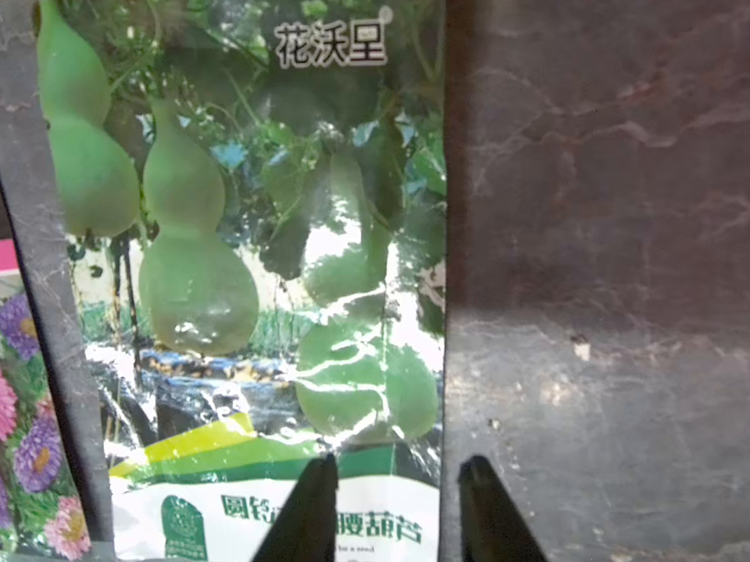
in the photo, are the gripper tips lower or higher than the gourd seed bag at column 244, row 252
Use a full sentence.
In the photo, the gripper tips appear lower than the gourd seed bag at column 244, row 252.
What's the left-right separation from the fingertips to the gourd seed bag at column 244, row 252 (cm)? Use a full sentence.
The arm's lateral step to align the jaws with the gourd seed bag at column 244, row 252 is 4.4cm left.
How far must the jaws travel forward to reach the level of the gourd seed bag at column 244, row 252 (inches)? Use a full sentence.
The gripper's remaining advance to be level with the gourd seed bag at column 244, row 252 is 2.1in.
